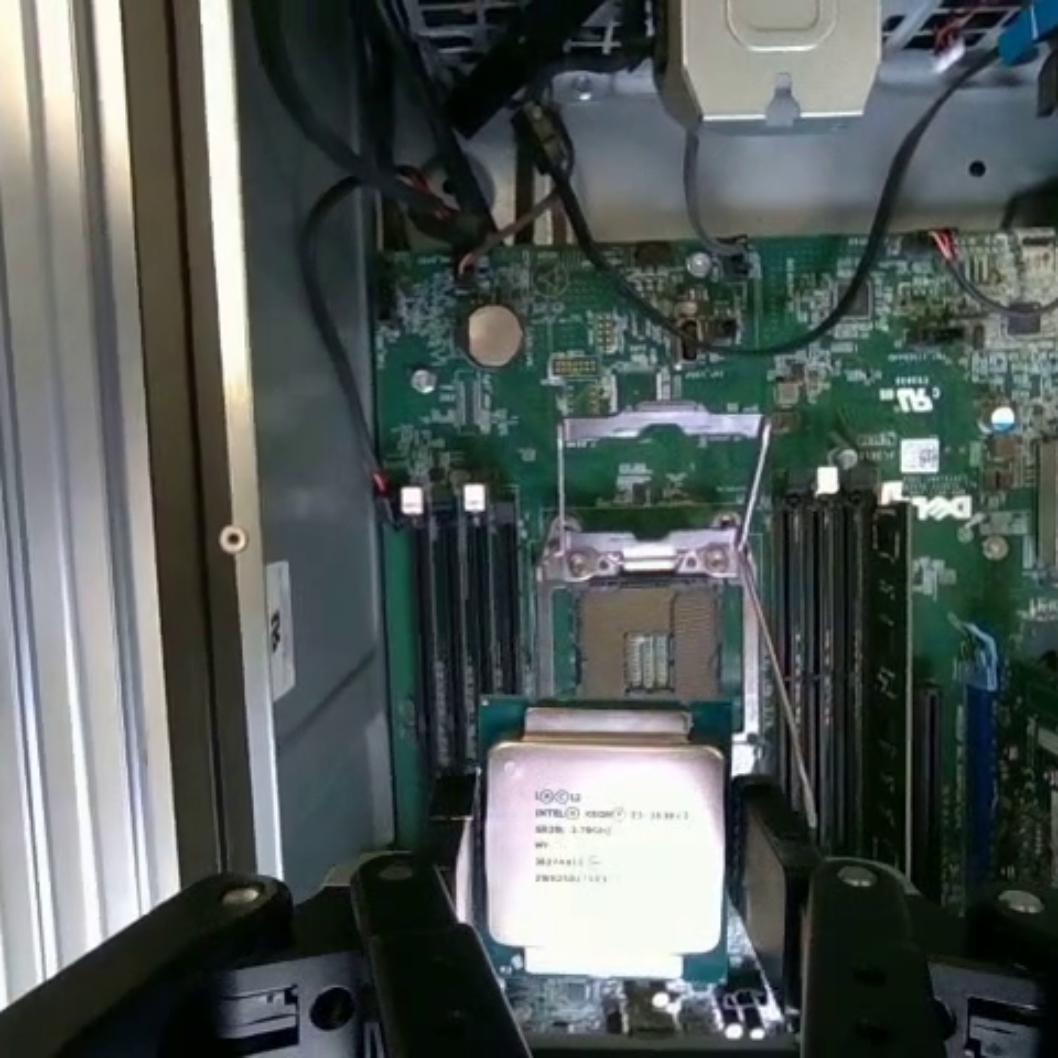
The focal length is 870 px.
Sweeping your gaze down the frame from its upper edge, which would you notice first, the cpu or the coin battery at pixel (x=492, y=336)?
the coin battery
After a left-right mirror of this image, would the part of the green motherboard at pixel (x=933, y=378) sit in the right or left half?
left
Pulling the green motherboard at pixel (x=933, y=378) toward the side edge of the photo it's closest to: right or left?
right
